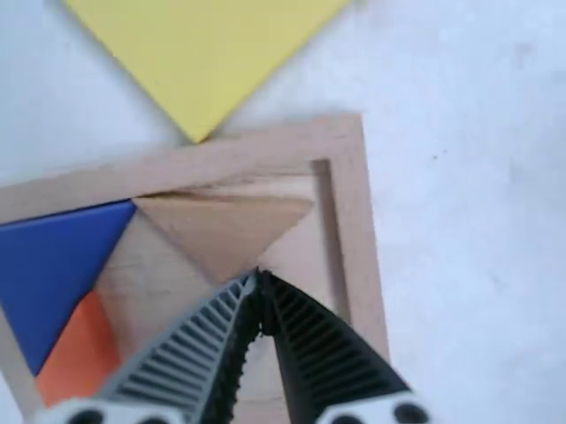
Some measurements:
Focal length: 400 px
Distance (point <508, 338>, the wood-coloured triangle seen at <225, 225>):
9 centimeters
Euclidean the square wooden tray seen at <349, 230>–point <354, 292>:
2 centimeters
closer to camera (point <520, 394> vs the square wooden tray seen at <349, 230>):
the square wooden tray seen at <349, 230>
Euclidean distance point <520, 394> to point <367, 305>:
7 centimeters
